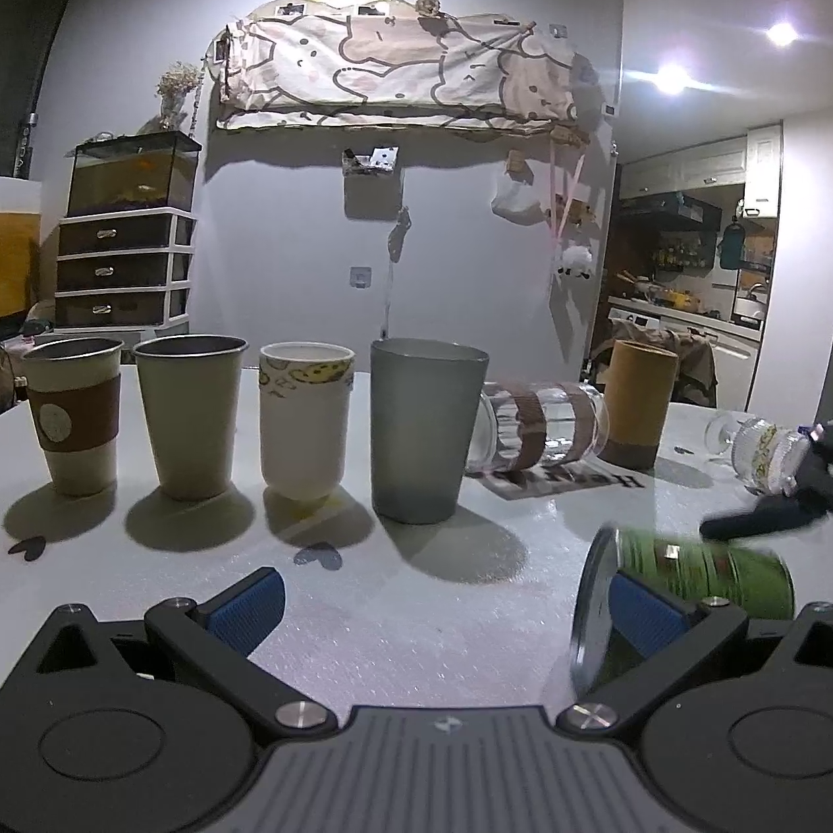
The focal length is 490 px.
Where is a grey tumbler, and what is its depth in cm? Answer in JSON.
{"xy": [423, 382], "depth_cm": 28.2}
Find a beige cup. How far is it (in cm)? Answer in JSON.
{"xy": [72, 376], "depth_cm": 25.0}
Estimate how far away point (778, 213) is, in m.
1.627
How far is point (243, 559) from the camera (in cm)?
26.0
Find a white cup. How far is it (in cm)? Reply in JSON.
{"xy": [303, 379], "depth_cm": 28.9}
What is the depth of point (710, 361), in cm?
138.5
